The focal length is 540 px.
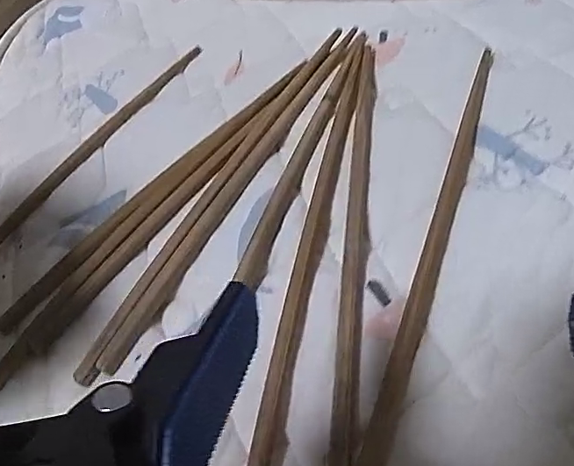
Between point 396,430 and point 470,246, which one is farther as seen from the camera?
point 470,246

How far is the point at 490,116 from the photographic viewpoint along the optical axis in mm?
245

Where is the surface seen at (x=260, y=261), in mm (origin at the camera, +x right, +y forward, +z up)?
(-11, 220, -11)

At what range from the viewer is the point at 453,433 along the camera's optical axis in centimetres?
15.7

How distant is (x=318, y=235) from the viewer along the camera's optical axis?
8.77 inches

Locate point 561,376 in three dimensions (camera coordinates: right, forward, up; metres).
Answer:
(0.087, 0.157, -0.050)

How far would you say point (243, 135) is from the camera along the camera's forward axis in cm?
27.5

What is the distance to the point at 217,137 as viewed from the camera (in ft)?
0.909

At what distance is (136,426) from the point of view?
0.265ft

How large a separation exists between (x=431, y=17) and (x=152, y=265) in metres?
0.229

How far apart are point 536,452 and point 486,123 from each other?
0.521 ft

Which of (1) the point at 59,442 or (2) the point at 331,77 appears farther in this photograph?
(2) the point at 331,77

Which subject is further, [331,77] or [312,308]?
[331,77]

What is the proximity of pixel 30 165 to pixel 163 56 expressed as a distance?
11.9 centimetres

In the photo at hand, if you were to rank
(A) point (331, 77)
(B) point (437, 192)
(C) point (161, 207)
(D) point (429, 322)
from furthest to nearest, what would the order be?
(A) point (331, 77) > (C) point (161, 207) > (B) point (437, 192) > (D) point (429, 322)

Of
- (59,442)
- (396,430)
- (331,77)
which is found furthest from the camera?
(331,77)

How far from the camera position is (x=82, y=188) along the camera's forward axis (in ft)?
0.934

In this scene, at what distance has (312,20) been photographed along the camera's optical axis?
34.5 centimetres

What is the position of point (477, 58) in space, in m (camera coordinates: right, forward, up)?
(0.105, 0.278, 0.097)

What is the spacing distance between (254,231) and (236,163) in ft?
0.137

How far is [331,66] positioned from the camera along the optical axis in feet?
0.966

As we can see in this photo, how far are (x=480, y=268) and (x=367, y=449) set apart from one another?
0.265 feet

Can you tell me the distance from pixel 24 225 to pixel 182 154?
10.0 centimetres
